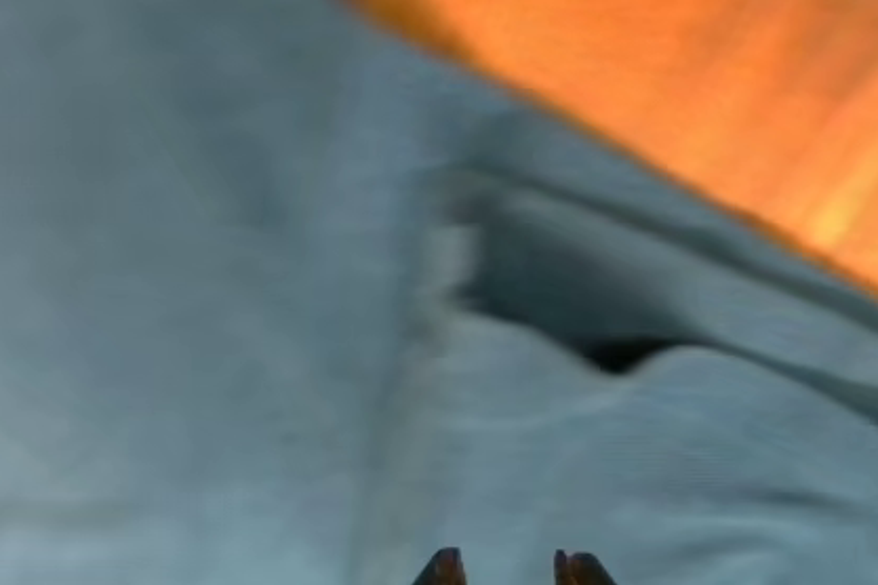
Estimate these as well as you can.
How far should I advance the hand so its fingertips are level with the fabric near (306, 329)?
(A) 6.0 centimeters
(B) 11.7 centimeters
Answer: (B)
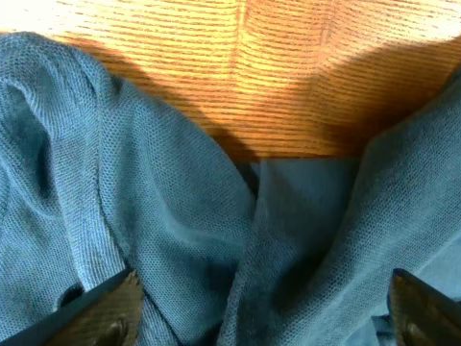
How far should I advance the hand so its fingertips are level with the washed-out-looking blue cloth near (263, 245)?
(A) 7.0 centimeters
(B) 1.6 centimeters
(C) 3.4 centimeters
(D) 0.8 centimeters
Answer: (C)
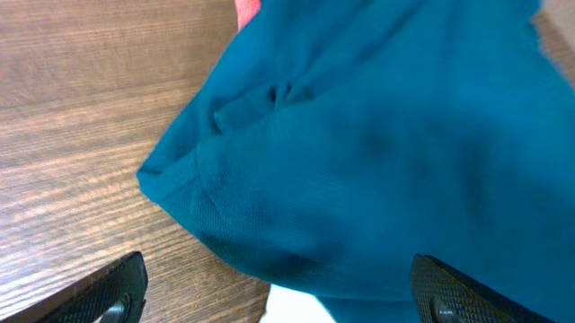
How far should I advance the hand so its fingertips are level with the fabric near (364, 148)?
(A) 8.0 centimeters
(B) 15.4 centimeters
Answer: (A)
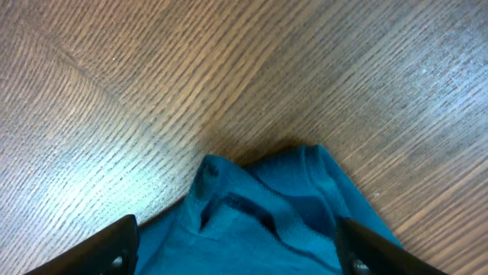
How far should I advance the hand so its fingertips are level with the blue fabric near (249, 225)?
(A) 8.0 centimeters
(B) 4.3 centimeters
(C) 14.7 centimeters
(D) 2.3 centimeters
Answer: (D)
